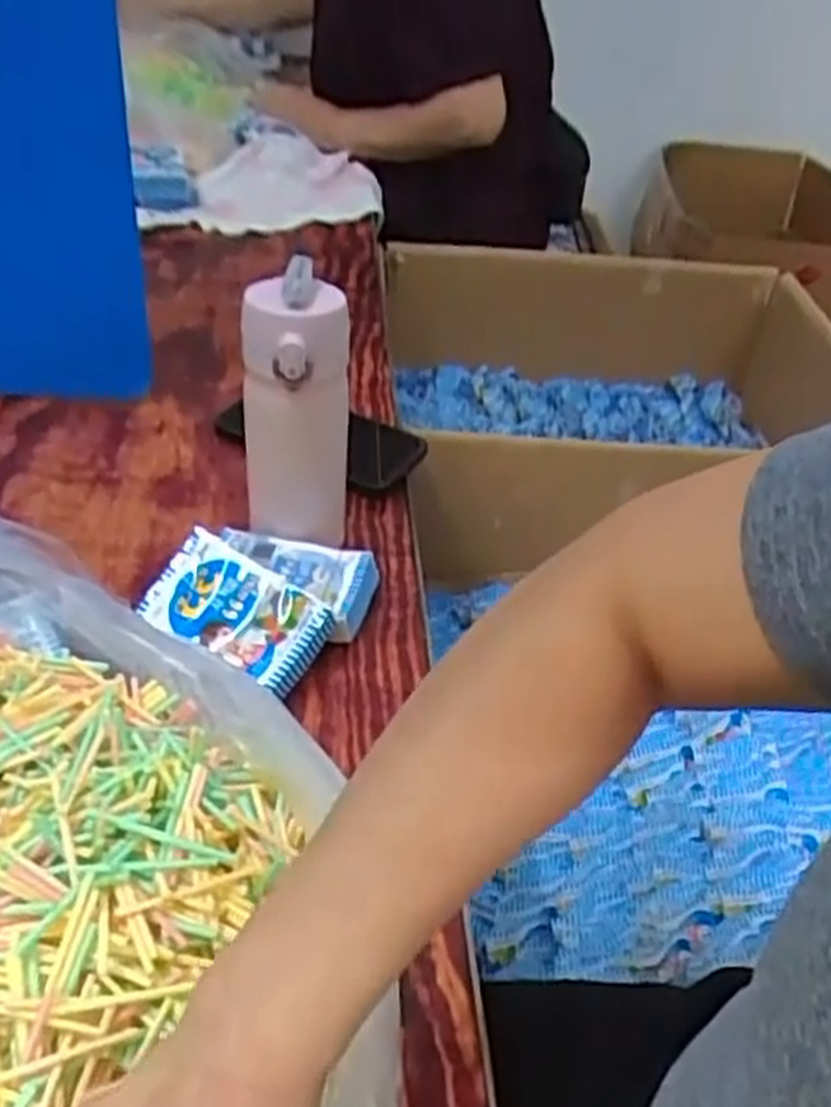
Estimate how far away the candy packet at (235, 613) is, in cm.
60.6
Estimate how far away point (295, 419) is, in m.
0.630
